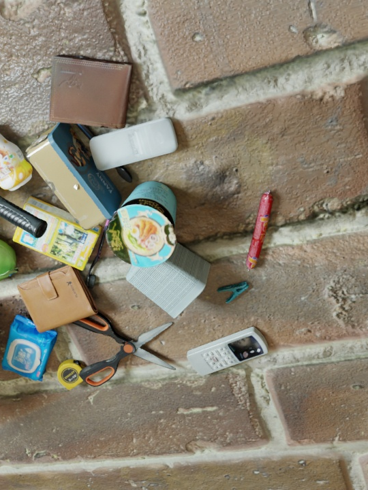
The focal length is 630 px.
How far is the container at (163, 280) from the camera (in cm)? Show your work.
Opposite edges: (131, 266), (184, 309)
Physical size ≈ 11.7 cm
Size in the image = √((184 - 131)² + (309 - 266)²) = 68 px
Distance = focal length × physical size / size in the image = 630 × 11.7 / 68 = 108.4 cm
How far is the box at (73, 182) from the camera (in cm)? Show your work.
Opposite edges: (44, 132), (110, 218)
Physical size ≈ 17.5 cm
Size in the image = √((110 - 44)² + (218 - 132)²) = 108 px
Distance = focal length × physical size / size in the image = 630 × 17.5 / 108 = 102.1 cm
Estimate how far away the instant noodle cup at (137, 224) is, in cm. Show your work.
Opposite edges: (145, 181), (144, 267)
Physical size ≈ 13.7 cm
Size in the image = √((145 - 144)² + (267 - 181)²) = 86 px
Distance = focal length × physical size / size in the image = 630 × 13.7 / 86 = 100.4 cm
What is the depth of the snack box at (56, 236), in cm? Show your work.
Opposite edges: (22, 207), (98, 240)
Physical size ≈ 14.6 cm
Size in the image = √((98 - 22)² + (240 - 207)²) = 83 px
Distance = focal length × physical size / size in the image = 630 × 14.6 / 83 = 110.8 cm
